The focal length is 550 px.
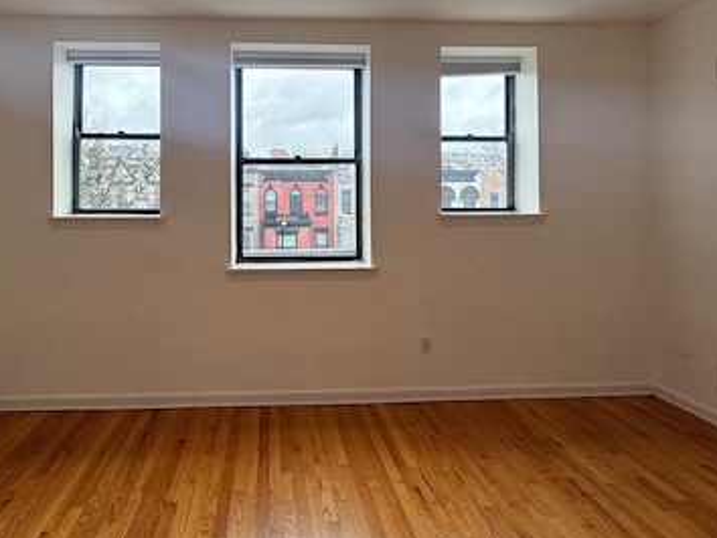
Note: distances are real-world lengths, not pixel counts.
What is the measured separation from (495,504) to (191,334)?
6.15 ft

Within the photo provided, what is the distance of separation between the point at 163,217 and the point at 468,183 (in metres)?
2.00

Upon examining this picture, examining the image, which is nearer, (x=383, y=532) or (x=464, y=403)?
(x=383, y=532)

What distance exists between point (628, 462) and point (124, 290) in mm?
2806

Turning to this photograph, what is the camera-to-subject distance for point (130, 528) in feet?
7.25

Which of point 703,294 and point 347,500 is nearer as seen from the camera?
point 347,500

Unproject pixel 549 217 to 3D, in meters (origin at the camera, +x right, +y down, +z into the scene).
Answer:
(1.19, -0.36, 3.62)

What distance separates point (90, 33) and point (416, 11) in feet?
6.43

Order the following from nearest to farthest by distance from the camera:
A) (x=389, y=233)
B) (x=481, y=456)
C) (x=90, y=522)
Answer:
(x=90, y=522) < (x=481, y=456) < (x=389, y=233)

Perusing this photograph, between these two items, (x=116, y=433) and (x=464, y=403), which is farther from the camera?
(x=464, y=403)

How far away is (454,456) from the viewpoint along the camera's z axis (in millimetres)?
2901

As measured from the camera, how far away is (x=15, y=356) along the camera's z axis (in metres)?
3.19

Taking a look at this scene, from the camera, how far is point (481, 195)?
3.76m

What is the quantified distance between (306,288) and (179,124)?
50.2 inches

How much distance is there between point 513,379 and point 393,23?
2352 mm

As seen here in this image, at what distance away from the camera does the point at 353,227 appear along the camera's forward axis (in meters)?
3.69

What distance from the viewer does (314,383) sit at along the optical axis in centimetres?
349

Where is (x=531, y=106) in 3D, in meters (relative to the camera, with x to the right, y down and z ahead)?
(1.10, -1.07, 3.57)

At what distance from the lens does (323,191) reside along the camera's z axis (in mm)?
3645

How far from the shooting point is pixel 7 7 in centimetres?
279

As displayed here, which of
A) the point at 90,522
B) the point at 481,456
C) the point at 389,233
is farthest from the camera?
the point at 389,233

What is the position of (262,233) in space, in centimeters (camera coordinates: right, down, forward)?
(-65, -25, 361)

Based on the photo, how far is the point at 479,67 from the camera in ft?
11.6
